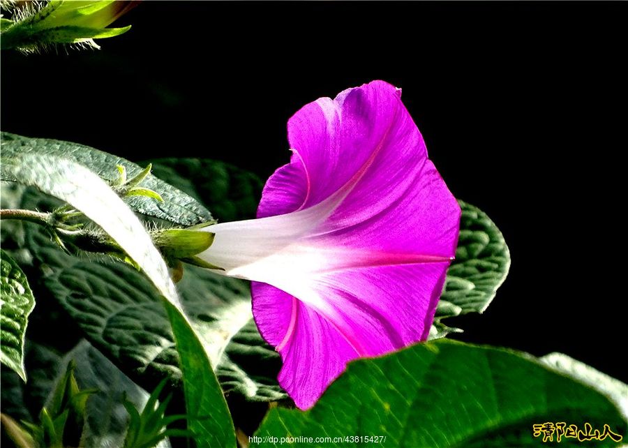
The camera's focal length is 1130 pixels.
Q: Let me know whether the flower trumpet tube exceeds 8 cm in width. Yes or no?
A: no
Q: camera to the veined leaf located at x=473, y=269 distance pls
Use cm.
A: 25.0
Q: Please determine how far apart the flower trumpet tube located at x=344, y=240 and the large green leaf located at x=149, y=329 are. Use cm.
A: 4.4
